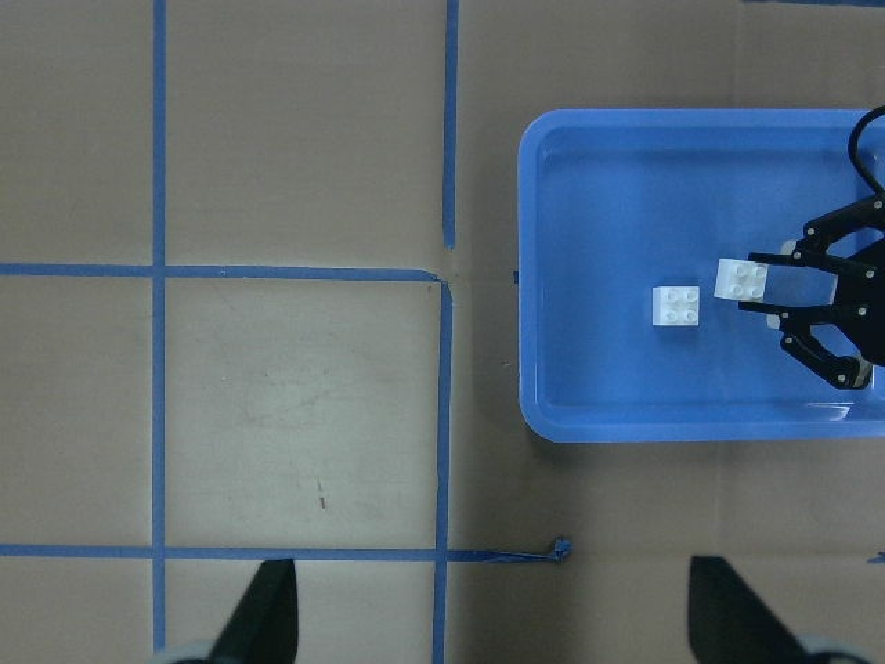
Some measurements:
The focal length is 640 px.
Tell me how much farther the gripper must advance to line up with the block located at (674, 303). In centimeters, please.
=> 36.8
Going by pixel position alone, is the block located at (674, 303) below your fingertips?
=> no
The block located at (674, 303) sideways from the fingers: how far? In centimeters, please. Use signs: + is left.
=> -17.4
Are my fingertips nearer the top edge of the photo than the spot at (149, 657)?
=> yes
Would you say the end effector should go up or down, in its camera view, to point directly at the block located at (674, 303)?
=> up
